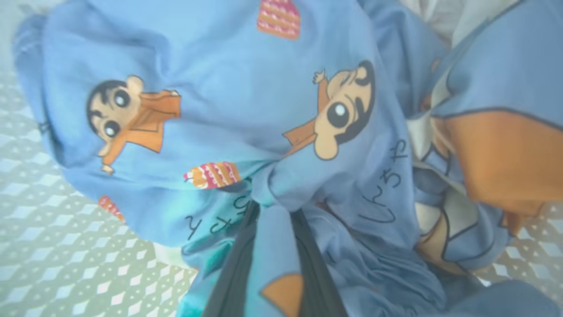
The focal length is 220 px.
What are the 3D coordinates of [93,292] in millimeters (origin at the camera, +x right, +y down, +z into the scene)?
(-113, 83, 121)

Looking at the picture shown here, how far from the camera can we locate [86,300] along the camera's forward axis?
0.385 feet

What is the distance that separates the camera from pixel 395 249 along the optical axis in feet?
0.357

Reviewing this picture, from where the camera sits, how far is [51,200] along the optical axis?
11.7 cm

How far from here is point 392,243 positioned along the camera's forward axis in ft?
0.356

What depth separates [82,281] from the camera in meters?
0.119

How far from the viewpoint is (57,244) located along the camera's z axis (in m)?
0.115

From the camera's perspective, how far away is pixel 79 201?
0.427 ft

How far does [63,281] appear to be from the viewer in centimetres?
11.2

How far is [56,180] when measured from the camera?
12.0 cm
